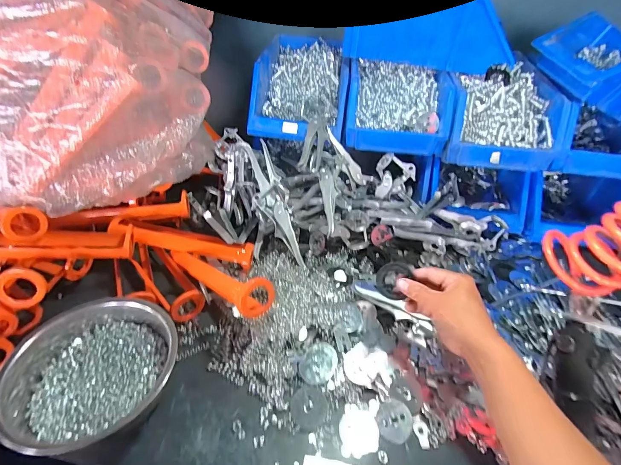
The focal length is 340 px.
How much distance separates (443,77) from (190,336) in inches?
26.66

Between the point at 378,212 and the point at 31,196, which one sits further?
the point at 378,212

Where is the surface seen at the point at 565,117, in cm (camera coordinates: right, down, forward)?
(46.0, -20.8, 60.6)

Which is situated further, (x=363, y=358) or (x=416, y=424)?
(x=363, y=358)

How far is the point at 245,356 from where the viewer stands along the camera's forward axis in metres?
0.475

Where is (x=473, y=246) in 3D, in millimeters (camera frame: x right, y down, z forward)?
(308, 27, 637)

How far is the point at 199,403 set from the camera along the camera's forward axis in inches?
17.16

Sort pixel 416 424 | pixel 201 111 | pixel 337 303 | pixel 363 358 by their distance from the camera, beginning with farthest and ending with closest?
1. pixel 201 111
2. pixel 337 303
3. pixel 363 358
4. pixel 416 424

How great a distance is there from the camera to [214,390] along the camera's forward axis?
44.9cm

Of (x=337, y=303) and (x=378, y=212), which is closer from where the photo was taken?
(x=337, y=303)

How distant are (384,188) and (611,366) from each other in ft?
1.457

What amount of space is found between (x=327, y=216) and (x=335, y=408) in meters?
0.305

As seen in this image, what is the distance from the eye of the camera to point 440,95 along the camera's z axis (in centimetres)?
66.7

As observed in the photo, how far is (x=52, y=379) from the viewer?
42.0 centimetres

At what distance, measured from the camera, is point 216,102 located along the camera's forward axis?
975 millimetres

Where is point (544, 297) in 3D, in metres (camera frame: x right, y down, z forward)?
(0.418, 0.116, 0.601)

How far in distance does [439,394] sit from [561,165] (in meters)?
0.500

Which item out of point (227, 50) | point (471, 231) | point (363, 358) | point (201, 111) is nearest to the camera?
point (363, 358)

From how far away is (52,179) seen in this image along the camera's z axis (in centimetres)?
49.5

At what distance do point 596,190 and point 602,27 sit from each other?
0.357 metres

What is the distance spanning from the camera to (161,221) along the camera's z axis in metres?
0.662

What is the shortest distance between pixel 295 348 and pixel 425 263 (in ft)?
0.984

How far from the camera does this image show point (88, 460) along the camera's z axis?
36.5 centimetres
